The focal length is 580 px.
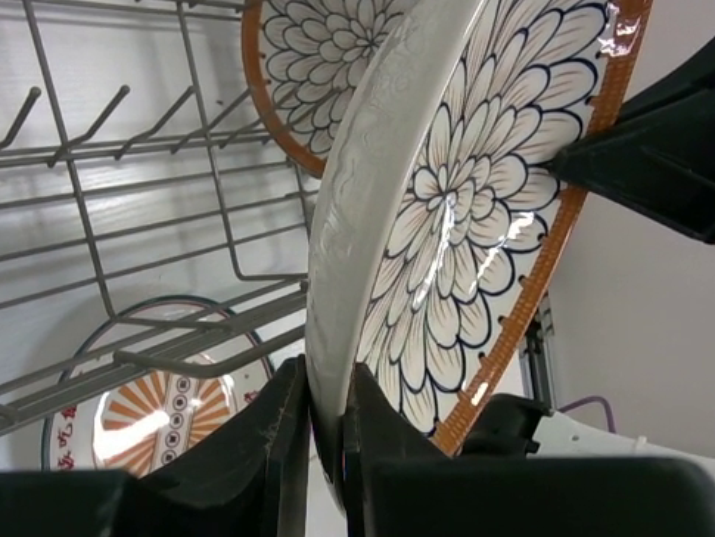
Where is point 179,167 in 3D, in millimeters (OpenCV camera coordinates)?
(-138, -78, 450)

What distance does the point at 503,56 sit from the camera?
0.193 m

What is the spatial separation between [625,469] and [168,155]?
45.1cm

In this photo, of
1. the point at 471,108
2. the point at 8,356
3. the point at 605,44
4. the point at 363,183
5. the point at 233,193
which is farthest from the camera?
the point at 233,193

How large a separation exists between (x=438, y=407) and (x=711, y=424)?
77.9 cm

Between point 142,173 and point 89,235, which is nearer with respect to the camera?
point 89,235

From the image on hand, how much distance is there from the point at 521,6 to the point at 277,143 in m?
0.318

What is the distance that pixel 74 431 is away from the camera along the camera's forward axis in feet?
1.233

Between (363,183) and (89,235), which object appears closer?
(363,183)

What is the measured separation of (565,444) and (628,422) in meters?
0.443

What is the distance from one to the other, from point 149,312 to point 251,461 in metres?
0.367

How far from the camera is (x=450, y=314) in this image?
0.236 metres

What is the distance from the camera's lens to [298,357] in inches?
5.54

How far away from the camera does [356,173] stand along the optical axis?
0.112 m

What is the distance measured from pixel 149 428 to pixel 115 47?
10.91 inches

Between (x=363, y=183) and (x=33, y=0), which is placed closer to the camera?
(x=363, y=183)

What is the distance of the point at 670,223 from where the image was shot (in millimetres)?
266

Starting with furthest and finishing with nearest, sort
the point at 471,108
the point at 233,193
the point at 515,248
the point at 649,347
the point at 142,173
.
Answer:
the point at 649,347 > the point at 233,193 > the point at 142,173 > the point at 515,248 > the point at 471,108

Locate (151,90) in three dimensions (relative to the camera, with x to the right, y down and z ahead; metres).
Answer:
(-0.155, -0.133, 0.437)

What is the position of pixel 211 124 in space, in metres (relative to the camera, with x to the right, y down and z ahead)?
(-0.116, -0.113, 0.461)

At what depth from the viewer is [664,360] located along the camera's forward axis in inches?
33.69

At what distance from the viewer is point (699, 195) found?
0.856ft

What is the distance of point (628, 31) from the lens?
0.217 meters
